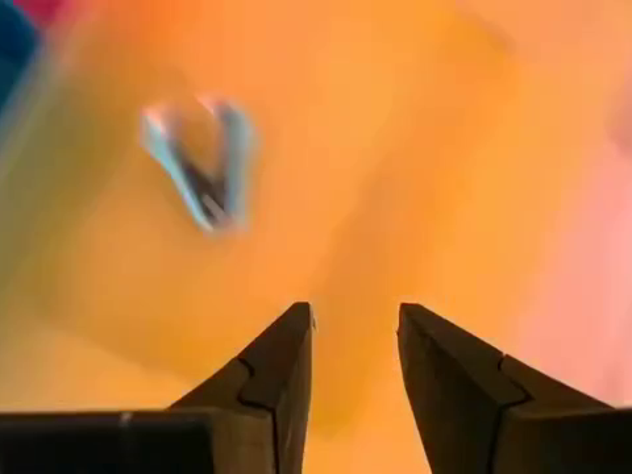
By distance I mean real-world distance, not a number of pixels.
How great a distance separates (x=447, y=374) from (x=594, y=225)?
0.681 feet

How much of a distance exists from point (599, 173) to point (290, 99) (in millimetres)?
174

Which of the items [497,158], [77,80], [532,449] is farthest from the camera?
[497,158]

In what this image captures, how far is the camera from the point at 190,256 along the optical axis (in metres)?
0.19

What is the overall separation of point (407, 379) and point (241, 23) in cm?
17.3

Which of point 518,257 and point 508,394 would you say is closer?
point 508,394

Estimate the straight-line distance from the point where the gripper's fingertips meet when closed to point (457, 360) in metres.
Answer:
0.04

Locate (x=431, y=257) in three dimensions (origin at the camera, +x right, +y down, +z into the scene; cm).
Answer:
(5.8, 1.0, 21.5)

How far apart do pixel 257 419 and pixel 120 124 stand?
0.553ft

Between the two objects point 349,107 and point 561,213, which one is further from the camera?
point 561,213

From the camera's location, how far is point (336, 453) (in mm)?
204

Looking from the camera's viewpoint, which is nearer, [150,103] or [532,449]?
[532,449]

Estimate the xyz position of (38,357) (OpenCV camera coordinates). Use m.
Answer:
(-0.119, 0.052, 0.180)

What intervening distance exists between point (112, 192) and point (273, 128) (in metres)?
0.08

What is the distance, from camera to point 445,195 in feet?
0.71

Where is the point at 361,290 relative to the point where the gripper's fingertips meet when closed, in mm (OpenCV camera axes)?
(13, 6, 99)

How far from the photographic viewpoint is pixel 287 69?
0.20m

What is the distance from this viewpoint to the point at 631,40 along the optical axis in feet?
0.78

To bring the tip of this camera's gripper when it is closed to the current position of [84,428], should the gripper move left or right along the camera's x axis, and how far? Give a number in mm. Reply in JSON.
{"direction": "left", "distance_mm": 28}

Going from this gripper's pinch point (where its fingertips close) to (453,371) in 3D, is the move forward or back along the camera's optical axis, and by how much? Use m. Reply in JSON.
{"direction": "back", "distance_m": 0.038}

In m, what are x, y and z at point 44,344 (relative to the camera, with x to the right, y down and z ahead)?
(-0.117, 0.046, 0.180)

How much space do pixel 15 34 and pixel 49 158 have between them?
1.96 inches

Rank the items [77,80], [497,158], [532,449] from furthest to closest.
[497,158] → [77,80] → [532,449]

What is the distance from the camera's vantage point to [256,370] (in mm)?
69

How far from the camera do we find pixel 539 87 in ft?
0.73

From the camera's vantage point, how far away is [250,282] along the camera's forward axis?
0.648 feet

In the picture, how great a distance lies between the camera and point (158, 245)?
0.19 m
